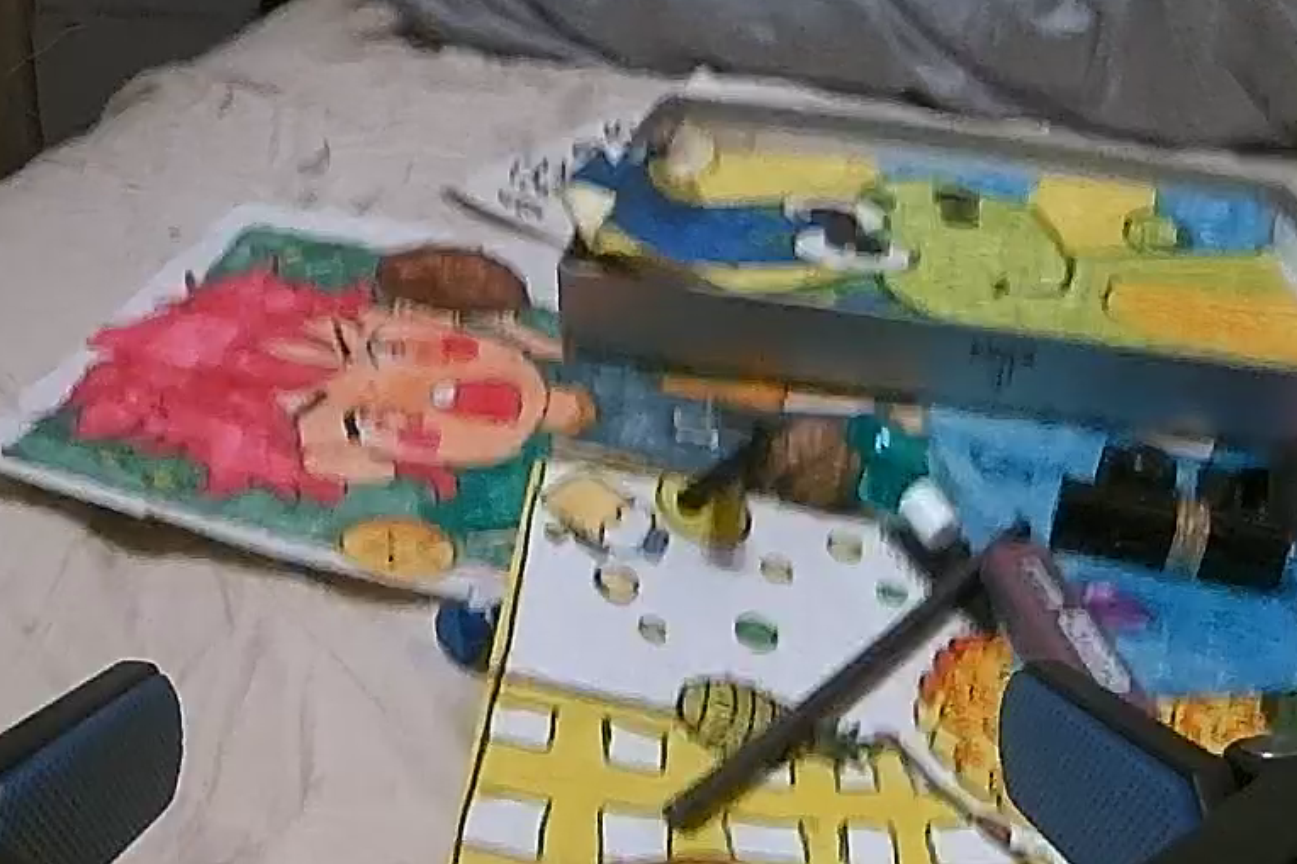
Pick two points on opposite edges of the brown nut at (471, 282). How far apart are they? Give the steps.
True size ~ 6.6 cm
Edge pixels: (379, 267), (526, 292)
Apparent size = sqrt((526 - 379)**2 + (292 - 267)**2) = 149 px
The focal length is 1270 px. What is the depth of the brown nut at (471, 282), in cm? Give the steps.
Distance = focal length * true size / apparent size = 1270 * 6.6 / 149 = 56.3 cm
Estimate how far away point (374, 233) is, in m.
0.579
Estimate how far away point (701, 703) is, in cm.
31.4
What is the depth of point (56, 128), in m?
1.350
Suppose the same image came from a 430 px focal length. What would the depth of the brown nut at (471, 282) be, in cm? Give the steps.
Distance = focal length * true size / apparent size = 430 * 6.6 / 149 = 19.0 cm
